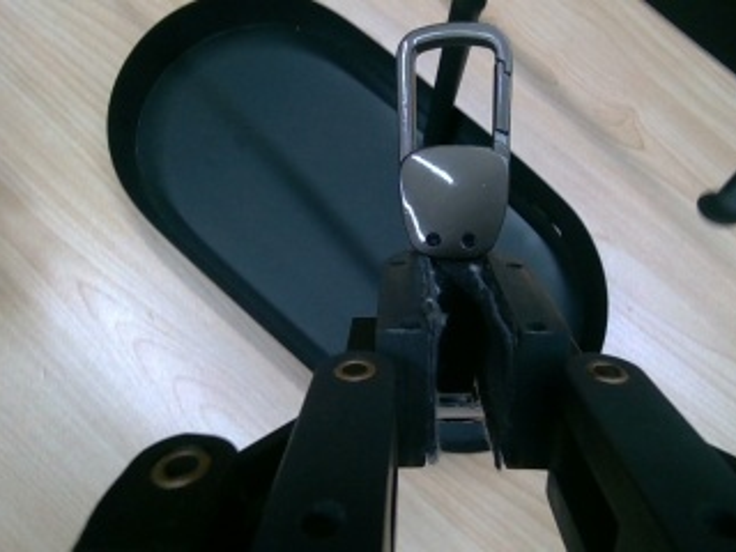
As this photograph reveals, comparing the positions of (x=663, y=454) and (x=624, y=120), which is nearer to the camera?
(x=663, y=454)

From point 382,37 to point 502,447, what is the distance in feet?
0.94

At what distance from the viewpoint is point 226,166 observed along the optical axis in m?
0.29

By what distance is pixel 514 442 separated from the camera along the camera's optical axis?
0.08m

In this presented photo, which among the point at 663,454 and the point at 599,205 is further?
the point at 599,205

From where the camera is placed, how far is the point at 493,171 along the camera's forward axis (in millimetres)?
94

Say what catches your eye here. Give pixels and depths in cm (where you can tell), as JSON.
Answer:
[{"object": "upright post", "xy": [454, 44]}, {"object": "black oval tray", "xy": [258, 148], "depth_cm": 29.4}, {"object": "dark metal keychain clip", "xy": [454, 182], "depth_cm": 9.5}]

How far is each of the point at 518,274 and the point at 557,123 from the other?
0.782 feet

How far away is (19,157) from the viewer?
29.7 centimetres

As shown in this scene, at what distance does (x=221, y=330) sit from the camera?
0.28 metres

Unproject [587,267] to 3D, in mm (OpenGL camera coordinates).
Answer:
(118, 4, -260)

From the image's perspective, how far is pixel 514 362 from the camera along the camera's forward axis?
7.6 cm

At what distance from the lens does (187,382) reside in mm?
276

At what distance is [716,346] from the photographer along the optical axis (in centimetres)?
27.2

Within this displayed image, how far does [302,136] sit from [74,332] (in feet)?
0.54

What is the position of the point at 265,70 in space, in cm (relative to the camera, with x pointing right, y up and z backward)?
(-6.0, 12.2, -30.1)

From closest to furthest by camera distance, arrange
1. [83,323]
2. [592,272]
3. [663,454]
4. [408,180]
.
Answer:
1. [663,454]
2. [408,180]
3. [592,272]
4. [83,323]

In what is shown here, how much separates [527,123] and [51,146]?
27.6 centimetres
